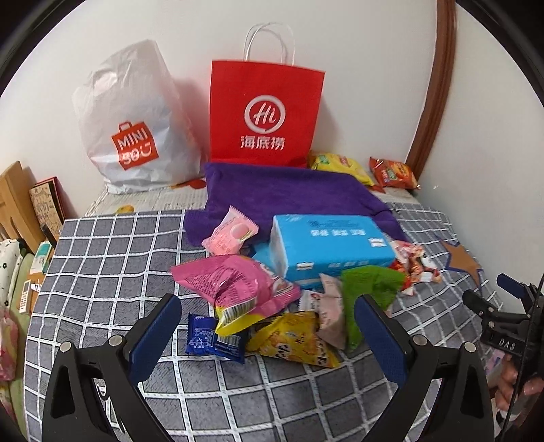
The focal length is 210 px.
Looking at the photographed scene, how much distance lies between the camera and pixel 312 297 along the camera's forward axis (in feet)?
0.775

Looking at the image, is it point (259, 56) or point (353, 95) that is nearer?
point (259, 56)

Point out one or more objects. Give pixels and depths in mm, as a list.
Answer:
- white Miniso bag [133,116]: 276 mm

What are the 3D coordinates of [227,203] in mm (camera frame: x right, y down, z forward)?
(-67, -55, 338)

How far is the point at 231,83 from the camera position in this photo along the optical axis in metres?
0.322

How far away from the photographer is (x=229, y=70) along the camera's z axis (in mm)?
303

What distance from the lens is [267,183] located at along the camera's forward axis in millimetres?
441

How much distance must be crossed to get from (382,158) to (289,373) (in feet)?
2.333

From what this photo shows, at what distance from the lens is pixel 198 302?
221mm

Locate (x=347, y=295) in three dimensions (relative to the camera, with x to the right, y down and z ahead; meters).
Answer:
(0.081, 0.061, 0.197)

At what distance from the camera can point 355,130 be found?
53.6 cm

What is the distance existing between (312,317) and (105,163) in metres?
0.474

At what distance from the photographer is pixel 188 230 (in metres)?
0.280

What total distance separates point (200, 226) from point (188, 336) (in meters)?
0.147

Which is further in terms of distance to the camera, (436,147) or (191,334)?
(436,147)

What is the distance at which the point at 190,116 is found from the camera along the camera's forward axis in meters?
0.426

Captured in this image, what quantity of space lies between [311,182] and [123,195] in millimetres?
435
